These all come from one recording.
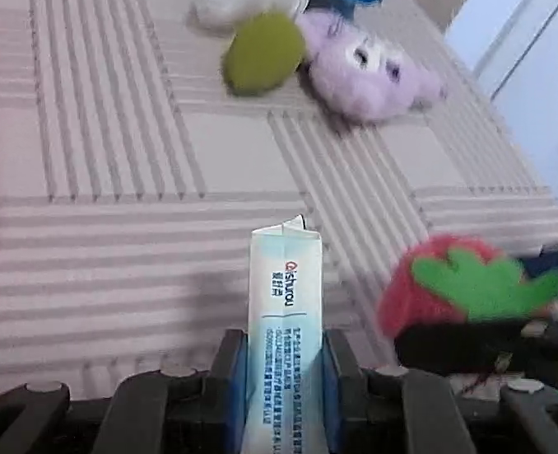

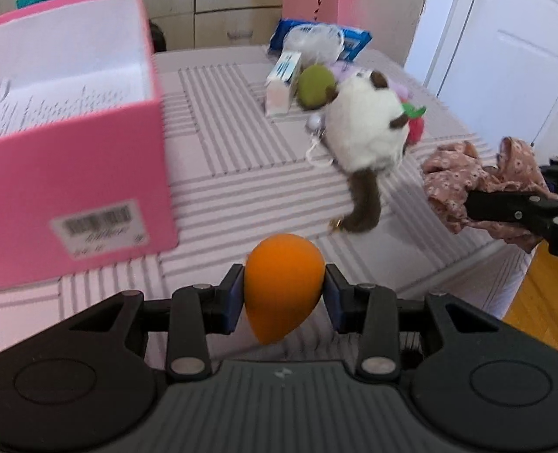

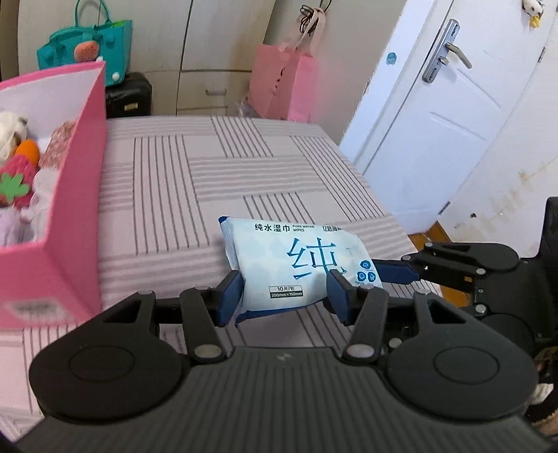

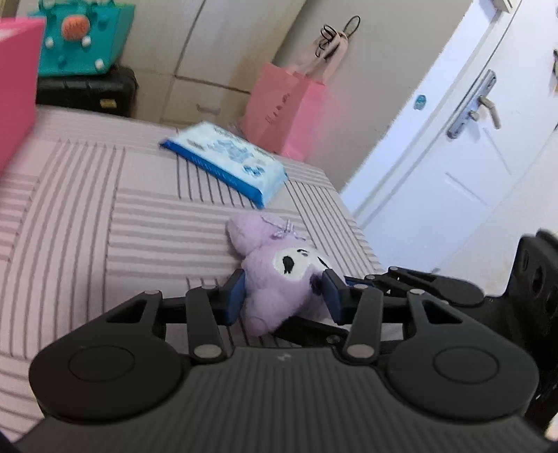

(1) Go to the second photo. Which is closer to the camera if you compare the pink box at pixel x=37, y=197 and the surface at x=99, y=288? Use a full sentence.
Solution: Between the pink box at pixel x=37, y=197 and the surface at x=99, y=288, the one that comes first in depth is the pink box at pixel x=37, y=197.
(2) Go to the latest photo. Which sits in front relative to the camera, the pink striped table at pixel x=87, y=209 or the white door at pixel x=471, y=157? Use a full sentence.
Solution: Of the pink striped table at pixel x=87, y=209 and the white door at pixel x=471, y=157, the one in front from the camera's view is the pink striped table.
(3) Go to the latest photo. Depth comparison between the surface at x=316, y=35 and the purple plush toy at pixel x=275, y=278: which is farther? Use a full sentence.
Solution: In terms of distance to the camera, between the surface at x=316, y=35 and the purple plush toy at pixel x=275, y=278 the larger belongs to the surface at x=316, y=35.
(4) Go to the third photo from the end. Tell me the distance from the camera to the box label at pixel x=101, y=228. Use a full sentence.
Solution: The box label at pixel x=101, y=228 is at a depth of 157 mm.
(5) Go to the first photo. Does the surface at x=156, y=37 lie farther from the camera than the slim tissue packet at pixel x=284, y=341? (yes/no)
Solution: yes
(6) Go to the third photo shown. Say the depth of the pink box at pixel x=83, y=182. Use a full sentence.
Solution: The depth at the pink box at pixel x=83, y=182 is 165 mm.
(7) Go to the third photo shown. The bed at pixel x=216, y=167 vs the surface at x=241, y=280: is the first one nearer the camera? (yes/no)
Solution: no
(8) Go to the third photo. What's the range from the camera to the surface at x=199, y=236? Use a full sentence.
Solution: The depth at the surface at x=199, y=236 is 249 mm.
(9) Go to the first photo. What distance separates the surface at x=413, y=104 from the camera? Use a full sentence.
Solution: Looking through the camera, the surface at x=413, y=104 is about 381 mm away.
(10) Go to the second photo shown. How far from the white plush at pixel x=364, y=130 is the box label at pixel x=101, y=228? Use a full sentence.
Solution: The white plush at pixel x=364, y=130 lies at a distance from the box label at pixel x=101, y=228 of about 197 mm.
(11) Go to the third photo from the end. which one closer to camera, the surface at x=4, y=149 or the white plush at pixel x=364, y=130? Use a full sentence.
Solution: Measured from the camera, the closer of the surface at x=4, y=149 and the white plush at pixel x=364, y=130 is the surface at x=4, y=149.
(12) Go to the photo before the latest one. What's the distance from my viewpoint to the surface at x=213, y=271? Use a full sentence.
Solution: From where the picture was taken, the surface at x=213, y=271 is about 228 mm away.
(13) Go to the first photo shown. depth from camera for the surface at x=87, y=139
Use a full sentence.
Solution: The surface at x=87, y=139 appears at a camera distance of 279 mm.
